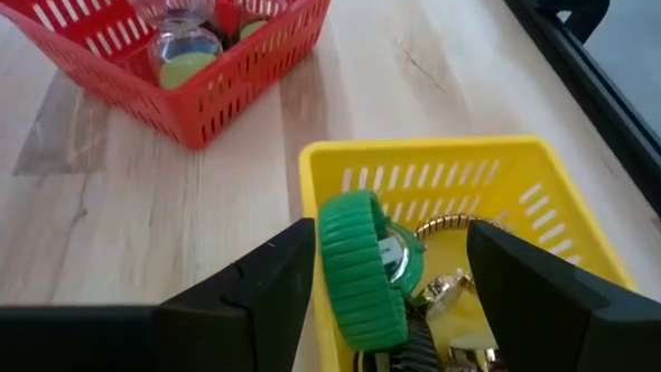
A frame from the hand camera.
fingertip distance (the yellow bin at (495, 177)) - 0.090 meters
